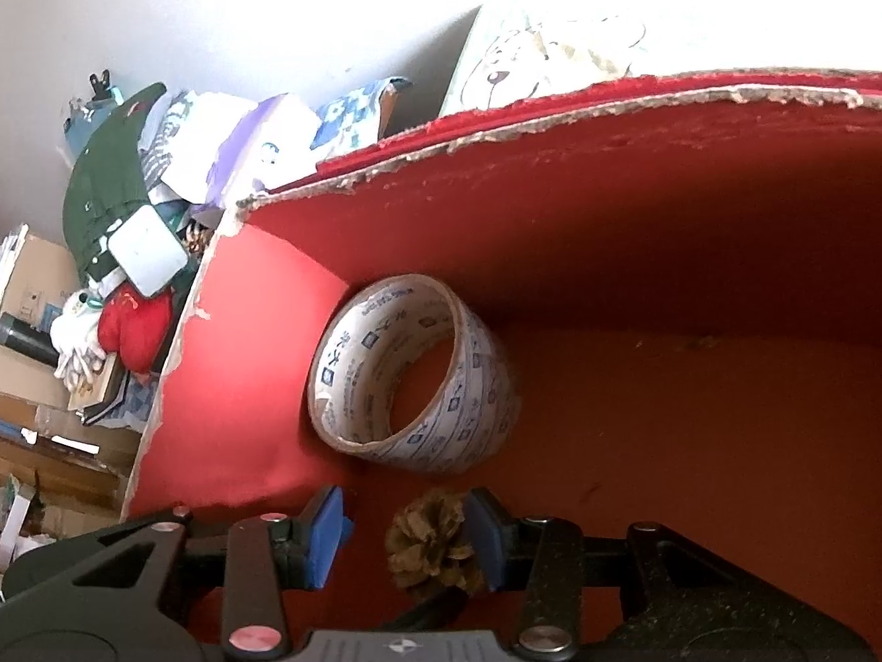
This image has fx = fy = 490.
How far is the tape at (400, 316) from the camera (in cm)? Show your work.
Actual size ≈ 9.8 cm
Edge pixels: (319, 345), (519, 403)
Size in the image = √((519 - 319)² + (403 - 345)²) = 208 px
Distance = focal length × actual size / size in the image = 490 × 9.8 / 208 = 23.1 cm
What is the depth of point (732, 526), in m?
0.151
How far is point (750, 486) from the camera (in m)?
0.152
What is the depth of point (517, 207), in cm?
14.6
